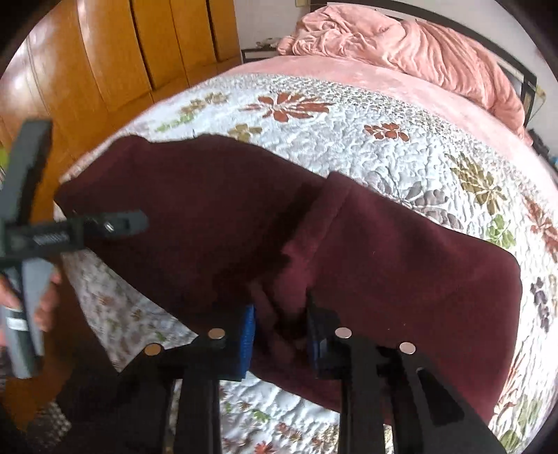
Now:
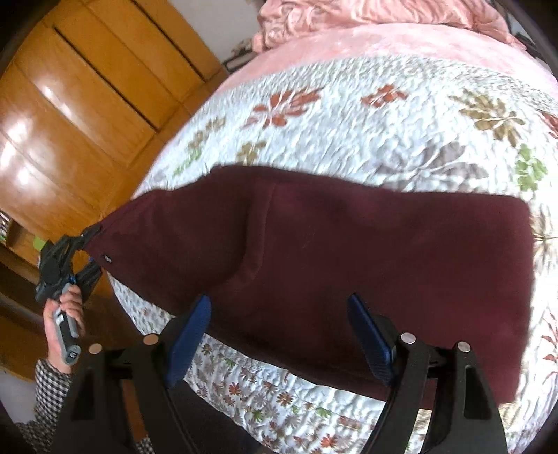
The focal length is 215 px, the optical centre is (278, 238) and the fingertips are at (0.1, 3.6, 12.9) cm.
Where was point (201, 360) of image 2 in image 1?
[127, 326]
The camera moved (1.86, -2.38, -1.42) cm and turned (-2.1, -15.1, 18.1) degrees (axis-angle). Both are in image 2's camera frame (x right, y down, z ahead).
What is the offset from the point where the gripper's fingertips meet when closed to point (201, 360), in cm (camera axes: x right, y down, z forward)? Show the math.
Match in image 1: (127, 326)
Lens distortion: too large to triangulate
Estimated depth ~ 18.6 cm
Right of the camera ~ -8.1 cm
Down from the camera ~ 12.7 cm
From the fingertips = (right, down, depth) - fingertips = (-8.1, 12.7, 18.6) - (0.1, 3.6, 12.9) = (-8.2, 9.1, 5.7) cm
Between the fingers? no
